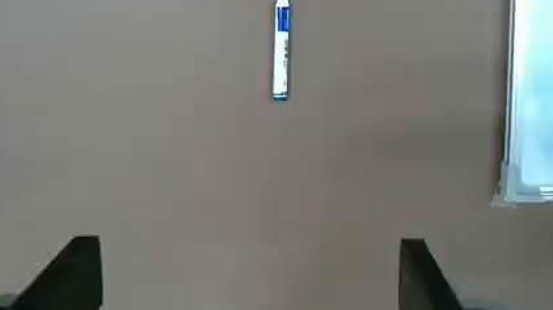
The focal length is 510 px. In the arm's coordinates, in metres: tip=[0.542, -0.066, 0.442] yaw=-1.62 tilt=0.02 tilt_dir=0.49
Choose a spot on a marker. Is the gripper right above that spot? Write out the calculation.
Marker: at (282, 5)
Going straight down, the gripper lands at: (283, 85)
Offset right in the image ~ -0.001 m
Offset up in the image ~ 0.091 m
Image right, in the arm's axes = (cos(yaw), sin(yaw)) = (cos(-1.62), sin(-1.62)) = (-0.049, -0.999)
Image up, in the arm's axes = (-sin(yaw), cos(yaw)) = (0.999, -0.049)
Move = offset right * image right + offset up * image up = -0.001 * (-0.049, -0.999) + 0.091 * (0.999, -0.049) = (0.091, -0.003) m
Target = tip + move = (0.542, -0.066) + (0.091, -0.003) = (0.633, -0.069) m
Distance to move = sqrt(0.091**2 + (-0.003)**2) = 0.091 m
Lined up (within 0.02 m)? 0.091 >= 0.02, so no
